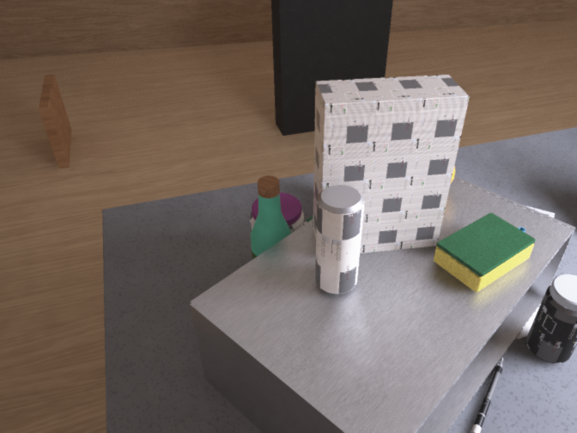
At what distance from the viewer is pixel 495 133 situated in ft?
8.32

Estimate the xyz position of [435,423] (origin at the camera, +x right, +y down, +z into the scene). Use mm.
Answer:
(190, 268, 642)

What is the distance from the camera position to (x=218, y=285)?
0.64 metres

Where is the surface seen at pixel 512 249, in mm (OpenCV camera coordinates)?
(289, 43, 637)

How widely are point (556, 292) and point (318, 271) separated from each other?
32.5cm

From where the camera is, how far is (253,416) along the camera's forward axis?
642 mm

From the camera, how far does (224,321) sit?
0.60 meters

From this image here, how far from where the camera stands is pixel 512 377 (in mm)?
700

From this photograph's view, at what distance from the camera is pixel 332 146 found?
1.892 ft

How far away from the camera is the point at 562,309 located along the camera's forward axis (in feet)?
2.15

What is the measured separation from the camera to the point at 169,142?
2.50 meters

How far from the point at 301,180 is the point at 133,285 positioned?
1.389 ft

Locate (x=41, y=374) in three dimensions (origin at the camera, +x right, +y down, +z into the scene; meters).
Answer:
(-0.696, 0.445, 1.462)

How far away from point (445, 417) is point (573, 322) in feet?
0.70

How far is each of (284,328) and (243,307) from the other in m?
0.06

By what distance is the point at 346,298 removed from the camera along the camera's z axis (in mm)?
621

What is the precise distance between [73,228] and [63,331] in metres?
0.52
